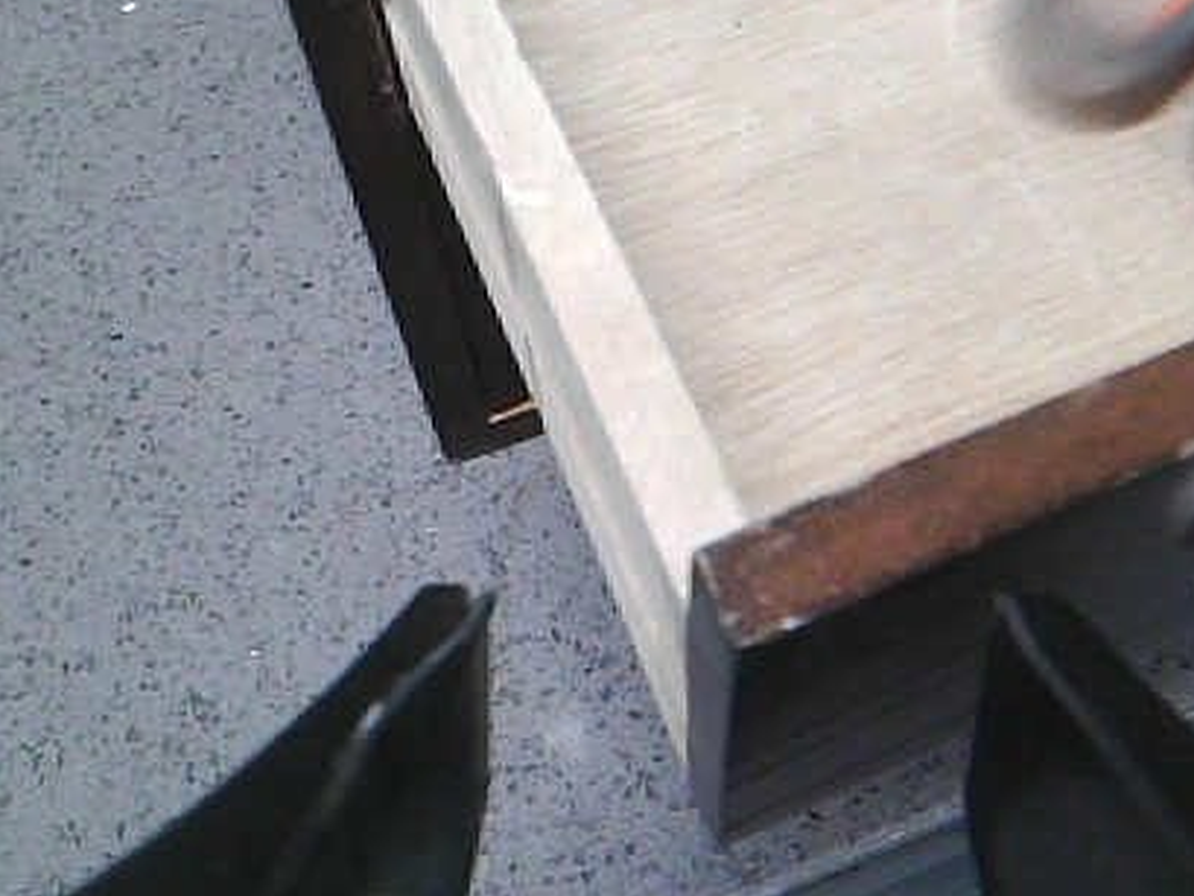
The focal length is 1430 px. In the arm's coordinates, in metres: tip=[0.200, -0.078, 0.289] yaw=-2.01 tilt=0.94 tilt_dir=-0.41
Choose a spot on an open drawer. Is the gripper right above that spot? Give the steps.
Open drawer: at (573, 272)
Going straight down, the gripper lands at: (738, 699)
Error right in the image ≈ -0.019 m
Error up in the image ≈ 0.050 m
Image right, in the arm's axes = (cos(yaw), sin(yaw)) = (cos(-2.01), sin(-2.01)) = (-0.425, -0.905)
Image up, in the arm's axes = (-sin(yaw), cos(yaw)) = (0.905, -0.425)
Move = error right × image right + error up × image up = -0.019 × (-0.425, -0.905) + 0.050 × (0.905, -0.425) = (0.053, -0.004) m
Target = tip + move = (0.200, -0.078) + (0.053, -0.004) = (0.253, -0.082) m
Distance to move = √(0.053² + (-0.004)²) = 0.053 m
Lined up (within 0.02 m)? 0.053 ≥ 0.02, so no
